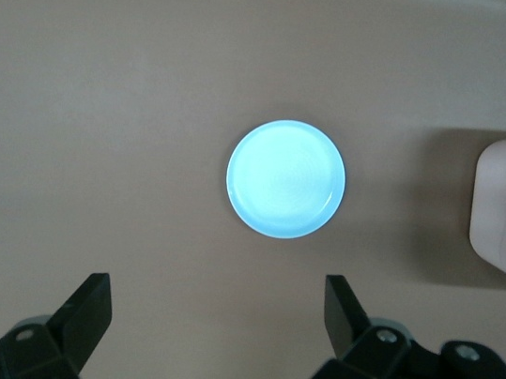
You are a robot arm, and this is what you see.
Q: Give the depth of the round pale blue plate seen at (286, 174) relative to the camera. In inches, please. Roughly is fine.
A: 23 in
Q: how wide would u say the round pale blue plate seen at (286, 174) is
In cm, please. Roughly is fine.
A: 19 cm
